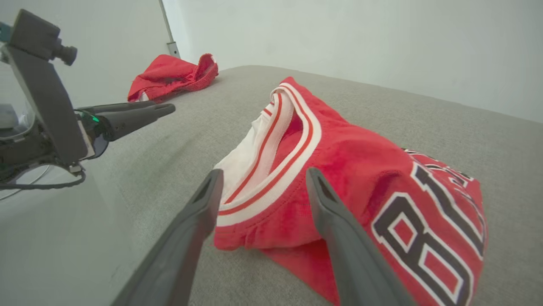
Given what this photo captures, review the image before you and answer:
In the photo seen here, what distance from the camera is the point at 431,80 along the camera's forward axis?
1.575ft

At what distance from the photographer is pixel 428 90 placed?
49.3 centimetres

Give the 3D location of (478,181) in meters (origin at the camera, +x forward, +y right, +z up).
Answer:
(0.180, 0.185, -0.011)

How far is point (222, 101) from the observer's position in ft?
1.184

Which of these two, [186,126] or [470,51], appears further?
[470,51]

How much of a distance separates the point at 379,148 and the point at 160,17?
1172 mm

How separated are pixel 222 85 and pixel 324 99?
0.216 metres

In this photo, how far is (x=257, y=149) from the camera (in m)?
0.205

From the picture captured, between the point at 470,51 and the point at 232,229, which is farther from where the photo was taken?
the point at 470,51

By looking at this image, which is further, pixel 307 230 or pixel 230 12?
pixel 230 12

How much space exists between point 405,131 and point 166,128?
13.08 inches

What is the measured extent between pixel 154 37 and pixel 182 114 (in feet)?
2.827

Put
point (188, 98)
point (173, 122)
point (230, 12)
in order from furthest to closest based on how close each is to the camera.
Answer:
1. point (230, 12)
2. point (188, 98)
3. point (173, 122)

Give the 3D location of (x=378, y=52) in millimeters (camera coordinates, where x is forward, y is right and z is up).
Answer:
(528, 273, 299)

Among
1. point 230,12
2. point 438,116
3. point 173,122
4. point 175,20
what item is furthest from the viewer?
point 175,20

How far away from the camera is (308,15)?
0.600m

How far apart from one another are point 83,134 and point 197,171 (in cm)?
10.7

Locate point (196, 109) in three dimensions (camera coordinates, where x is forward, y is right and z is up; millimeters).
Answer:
(351, -128, 100)

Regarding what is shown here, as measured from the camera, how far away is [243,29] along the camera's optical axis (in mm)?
777

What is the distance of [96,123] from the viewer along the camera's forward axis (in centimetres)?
18.4

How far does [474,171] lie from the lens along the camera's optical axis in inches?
7.47

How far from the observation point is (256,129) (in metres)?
0.227

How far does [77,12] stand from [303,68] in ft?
2.738
